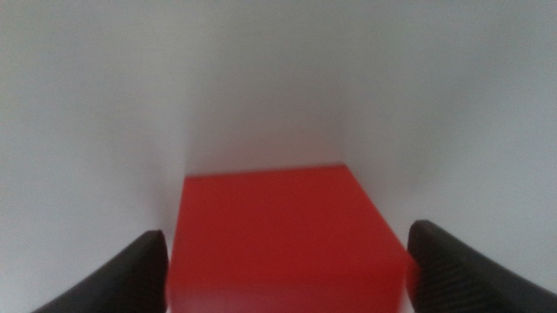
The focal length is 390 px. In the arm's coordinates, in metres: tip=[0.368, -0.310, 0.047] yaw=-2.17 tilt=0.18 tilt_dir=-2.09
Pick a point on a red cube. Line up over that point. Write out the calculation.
Red cube: pixel (283, 239)
Spot straight below the gripper: (295, 253)
Error right in the image ≈ -0.006 m
Error up in the image ≈ 0.014 m
Image right, in the arm's axes = (cos(yaw), sin(yaw)) = (cos(-2.17), sin(-2.17)) = (-0.564, -0.826)
Image up, in the arm's axes = (-sin(yaw), cos(yaw)) = (0.826, -0.564)
Move = error right * image right + error up * image up = -0.006 * (-0.564, -0.826) + 0.014 * (0.826, -0.564) = (0.015, -0.003) m
New position = tip + move = (0.368, -0.310) + (0.015, -0.003) = (0.383, -0.313) m
Length of the move = sqrt(0.015^2 + (-0.003)^2) = 0.015 m
Lined up to begin with (within 0.02 m)? 0.015 < 0.02, so yes
